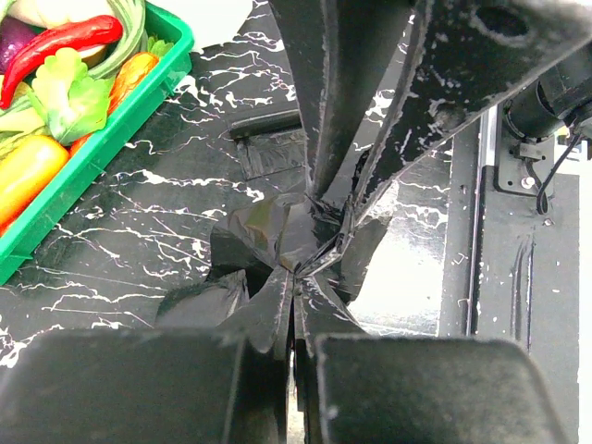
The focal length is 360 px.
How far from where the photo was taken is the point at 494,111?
462 mm

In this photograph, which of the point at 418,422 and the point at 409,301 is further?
the point at 409,301

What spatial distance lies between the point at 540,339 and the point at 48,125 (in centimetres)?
58.6

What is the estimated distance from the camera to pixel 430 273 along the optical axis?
1.387 feet

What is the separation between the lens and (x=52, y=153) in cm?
36.0

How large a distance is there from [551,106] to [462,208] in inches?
5.69

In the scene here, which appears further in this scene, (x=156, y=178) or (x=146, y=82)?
(x=156, y=178)

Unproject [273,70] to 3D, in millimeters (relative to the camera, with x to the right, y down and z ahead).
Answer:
(-31, -199, 462)

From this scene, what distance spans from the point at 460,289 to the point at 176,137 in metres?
0.393

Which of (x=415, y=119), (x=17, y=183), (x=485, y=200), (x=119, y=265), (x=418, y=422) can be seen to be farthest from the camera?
(x=485, y=200)

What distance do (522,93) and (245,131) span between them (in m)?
0.331

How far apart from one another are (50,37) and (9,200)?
0.178m

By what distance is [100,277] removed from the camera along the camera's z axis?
408 mm

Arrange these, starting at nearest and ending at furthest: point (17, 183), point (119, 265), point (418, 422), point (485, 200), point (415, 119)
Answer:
1. point (418, 422)
2. point (415, 119)
3. point (17, 183)
4. point (119, 265)
5. point (485, 200)

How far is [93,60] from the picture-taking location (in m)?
0.416

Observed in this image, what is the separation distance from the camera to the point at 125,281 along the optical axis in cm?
40.8

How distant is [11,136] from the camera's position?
0.371m

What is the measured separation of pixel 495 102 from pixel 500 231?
41.9cm

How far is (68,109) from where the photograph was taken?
1.221ft

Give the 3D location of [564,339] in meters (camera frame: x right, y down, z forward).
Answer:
(0.306, 0.131, 0.409)

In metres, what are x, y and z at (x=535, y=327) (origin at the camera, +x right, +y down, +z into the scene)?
(0.274, 0.118, 0.411)

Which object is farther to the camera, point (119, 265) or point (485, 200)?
point (485, 200)

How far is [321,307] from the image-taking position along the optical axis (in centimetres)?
9.4
